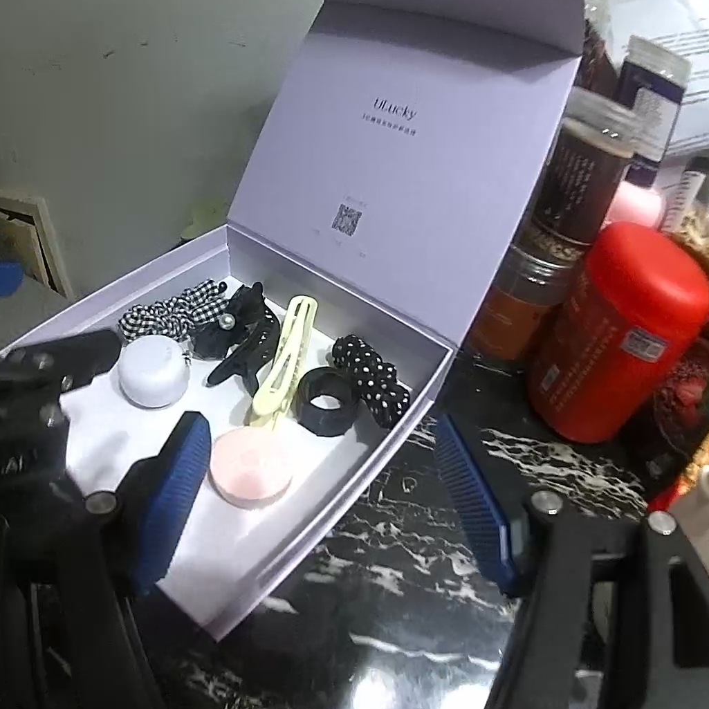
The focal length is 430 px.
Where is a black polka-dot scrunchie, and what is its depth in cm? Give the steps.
Position in the image: (378, 378)
Opposite edges: (357, 389), (391, 364)
Size in the image = √((391 - 357)² + (389 - 364)²) = 42 px
True size ≈ 2.8 cm
Depth = focal length × true size / size in the image = 430 × 2.8 / 42 = 28.7 cm
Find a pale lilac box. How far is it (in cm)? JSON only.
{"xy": [408, 134], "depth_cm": 28.1}
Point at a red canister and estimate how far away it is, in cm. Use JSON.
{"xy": [638, 303], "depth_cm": 20.7}
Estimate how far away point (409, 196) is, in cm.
28.4
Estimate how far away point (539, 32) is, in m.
0.22
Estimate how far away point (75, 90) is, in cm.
51.6
